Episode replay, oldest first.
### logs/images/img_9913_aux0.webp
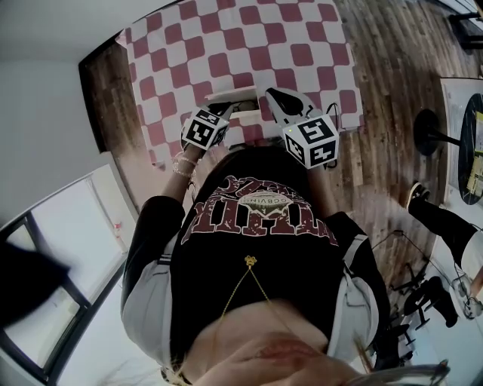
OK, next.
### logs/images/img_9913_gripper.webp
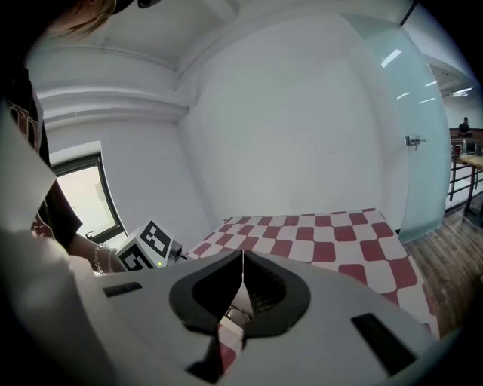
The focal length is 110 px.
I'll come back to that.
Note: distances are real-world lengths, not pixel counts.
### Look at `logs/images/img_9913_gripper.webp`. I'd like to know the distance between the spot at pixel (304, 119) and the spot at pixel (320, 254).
97.4 cm

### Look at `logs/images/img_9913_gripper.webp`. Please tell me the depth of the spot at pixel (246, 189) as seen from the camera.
124.4 cm

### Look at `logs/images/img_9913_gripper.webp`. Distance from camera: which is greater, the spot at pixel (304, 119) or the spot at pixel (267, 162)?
The spot at pixel (267, 162)

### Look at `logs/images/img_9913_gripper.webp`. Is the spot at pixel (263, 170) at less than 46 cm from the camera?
No

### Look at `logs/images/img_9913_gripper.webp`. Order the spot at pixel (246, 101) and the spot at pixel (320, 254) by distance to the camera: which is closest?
The spot at pixel (320, 254)

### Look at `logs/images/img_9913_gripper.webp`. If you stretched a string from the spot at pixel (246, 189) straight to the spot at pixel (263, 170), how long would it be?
29.1 cm

